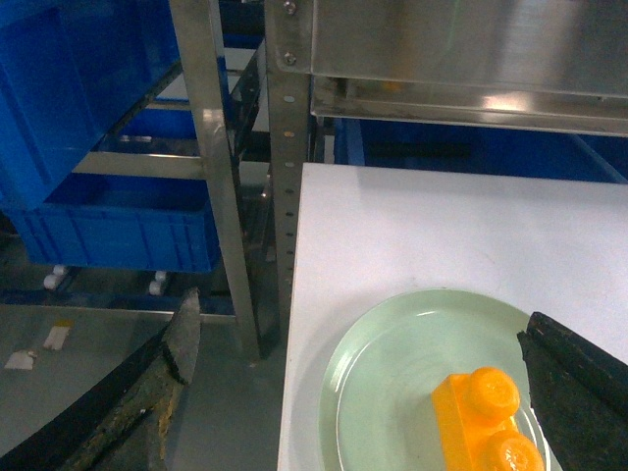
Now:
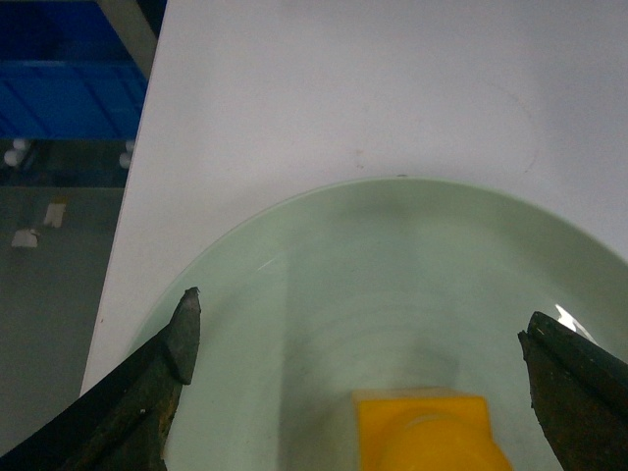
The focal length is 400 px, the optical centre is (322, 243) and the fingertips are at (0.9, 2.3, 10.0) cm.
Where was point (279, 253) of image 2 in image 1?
[386, 327]
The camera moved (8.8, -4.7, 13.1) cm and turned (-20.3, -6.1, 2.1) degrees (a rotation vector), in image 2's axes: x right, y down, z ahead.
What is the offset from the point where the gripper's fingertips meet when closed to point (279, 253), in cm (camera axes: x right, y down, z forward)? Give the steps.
Same point in image 1: (386, 327)
Lens distortion: small
Without the rotation = (386, 327) rotated by (20.3, 6.1, -2.1) degrees = (431, 181)
Shift in x = 431 − 279 = 152 px
Pixels from centre = 431 − 322 = 109 px
Depth = (focal length × move right − pixels from centre × move ahead) ÷ shift = (400 × 8.8 − 109 × 13.1) ÷ 152 = (3520 − 1427.9) ÷ 152 = 2092.1 ÷ 152 = 13.8 cm
Right of the camera = (x − centre x) × depth ÷ focal length = (279 − 322) × 13.8 ÷ 400 = -1.5 cm
Down from the camera = (y − centre y) × depth ÷ focal length = (253 − 243) × 13.8 ÷ 400 = 0.3 cm
Offset = (right, down, depth) − fingertips = (-1.5, 0.3, 13.8) − (0.9, 2.3, 10.0) = (-2.4, -2.0, 3.8) cm
Between the fingers? no
